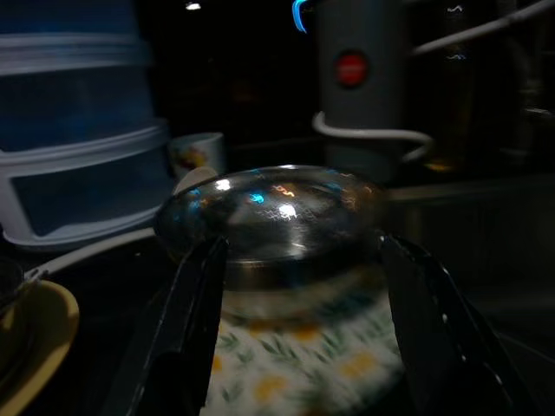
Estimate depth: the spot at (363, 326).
around 9.5 inches
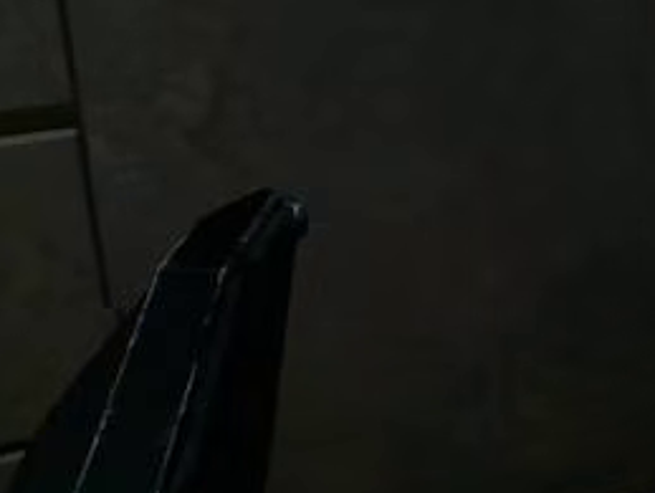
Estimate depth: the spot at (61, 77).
around 20.9 inches
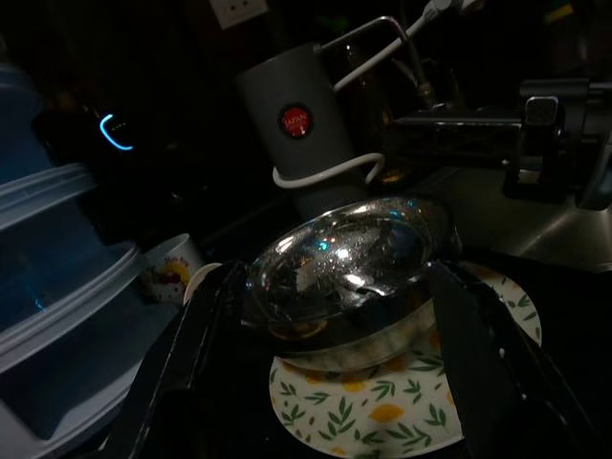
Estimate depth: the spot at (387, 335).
around 9.1 inches
